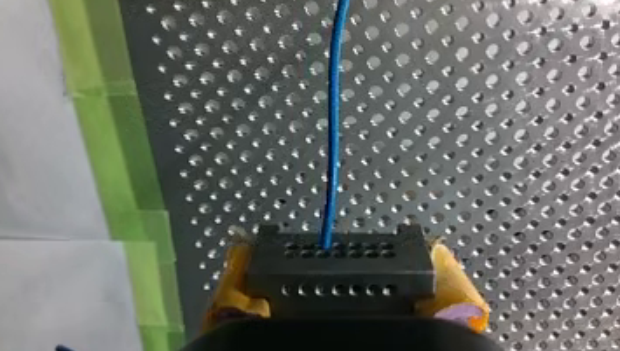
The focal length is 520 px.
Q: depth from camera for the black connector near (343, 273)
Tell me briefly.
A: Roughly 4.6 inches.
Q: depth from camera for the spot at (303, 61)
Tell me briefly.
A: Roughly 14.7 inches.
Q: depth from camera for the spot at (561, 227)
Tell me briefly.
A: Roughly 15.3 inches.
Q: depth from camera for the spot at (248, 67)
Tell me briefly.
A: Roughly 14.9 inches.
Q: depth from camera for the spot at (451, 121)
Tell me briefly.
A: Roughly 14.7 inches.
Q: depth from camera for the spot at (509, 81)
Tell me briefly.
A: Roughly 14.2 inches.
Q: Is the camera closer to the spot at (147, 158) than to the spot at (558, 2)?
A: Nope.
